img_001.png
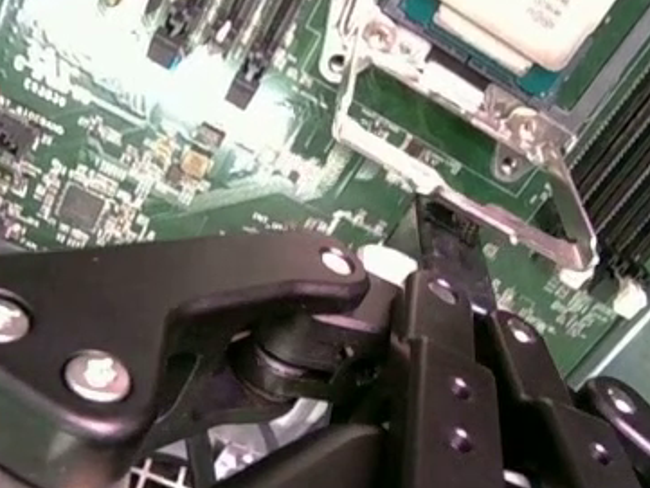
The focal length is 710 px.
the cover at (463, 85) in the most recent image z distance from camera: 7.3 inches
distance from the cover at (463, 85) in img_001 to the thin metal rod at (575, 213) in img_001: 1.8 inches
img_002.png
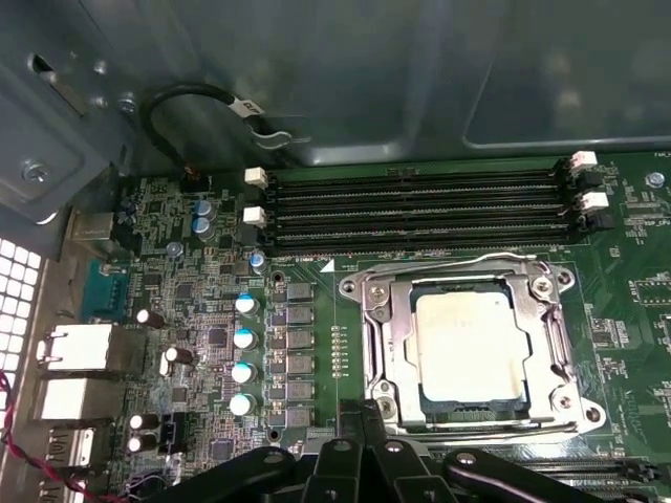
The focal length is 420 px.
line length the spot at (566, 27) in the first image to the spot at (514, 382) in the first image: 4.2 inches
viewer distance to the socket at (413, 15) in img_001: 7.1 inches
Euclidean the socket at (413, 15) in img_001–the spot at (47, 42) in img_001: 3.7 inches
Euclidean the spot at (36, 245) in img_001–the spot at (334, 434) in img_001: 6.4 inches
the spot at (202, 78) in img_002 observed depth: 6.1 inches
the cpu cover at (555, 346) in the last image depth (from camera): 6.5 inches
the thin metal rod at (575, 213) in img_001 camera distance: 7.6 inches
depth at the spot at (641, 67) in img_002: 6.0 inches
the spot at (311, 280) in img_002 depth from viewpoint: 7.4 inches
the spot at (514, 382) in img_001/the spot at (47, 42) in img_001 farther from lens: The spot at (47, 42) in img_001
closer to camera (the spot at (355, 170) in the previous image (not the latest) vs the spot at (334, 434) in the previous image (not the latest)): The spot at (334, 434) in the previous image (not the latest)
